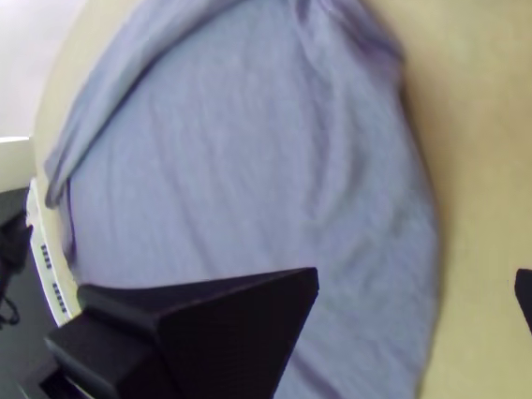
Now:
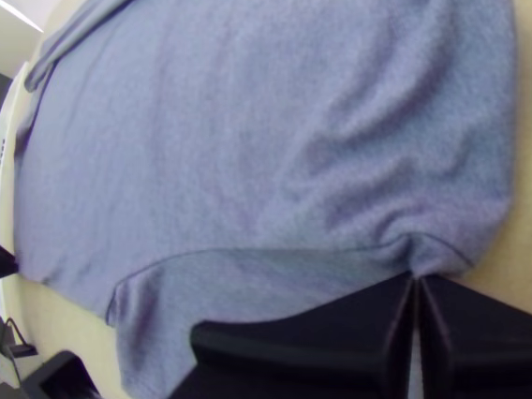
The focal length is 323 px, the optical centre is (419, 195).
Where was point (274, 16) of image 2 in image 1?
[236, 125]
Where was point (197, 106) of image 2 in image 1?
[216, 209]
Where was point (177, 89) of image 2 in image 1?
[194, 198]
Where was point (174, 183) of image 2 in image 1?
[227, 265]
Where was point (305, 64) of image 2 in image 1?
[276, 162]
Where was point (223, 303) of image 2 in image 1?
hidden
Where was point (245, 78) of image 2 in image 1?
[240, 182]
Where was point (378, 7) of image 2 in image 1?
[306, 98]
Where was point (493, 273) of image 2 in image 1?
[446, 276]
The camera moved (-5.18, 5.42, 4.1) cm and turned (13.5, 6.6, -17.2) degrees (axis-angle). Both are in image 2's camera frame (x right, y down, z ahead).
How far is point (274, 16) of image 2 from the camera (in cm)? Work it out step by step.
Match in image 1: (236, 125)
Lens distortion: too large to triangulate
Estimated depth ≈ 13.9 cm
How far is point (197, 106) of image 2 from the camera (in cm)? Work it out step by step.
Match in image 1: (216, 209)
Lens distortion: too large to triangulate
Estimated depth ≈ 13.6 cm
